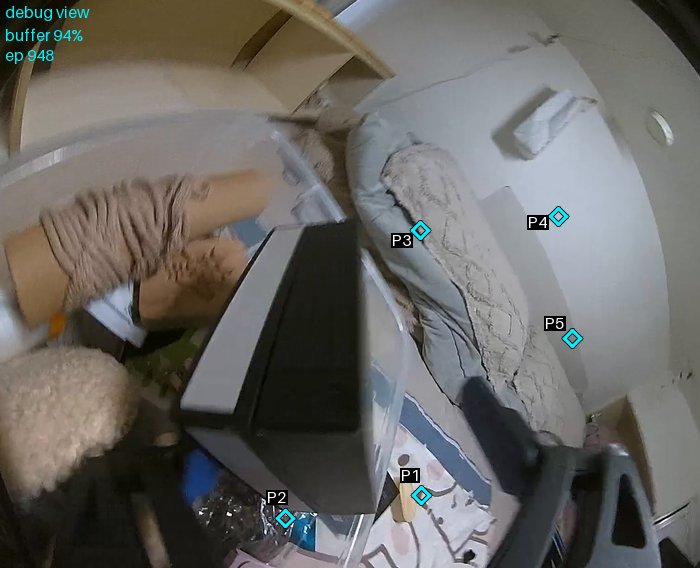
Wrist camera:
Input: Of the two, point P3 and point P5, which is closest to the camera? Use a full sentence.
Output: From the camera's viewpoint, the closer of point P3 and point P5 is point P3.
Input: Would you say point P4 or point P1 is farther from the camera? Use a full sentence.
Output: Comparing point P4 with point P1, the object at greater depth is point P4.
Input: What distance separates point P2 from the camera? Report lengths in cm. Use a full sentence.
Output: Point P2 sits 11.6 cm from the camera.
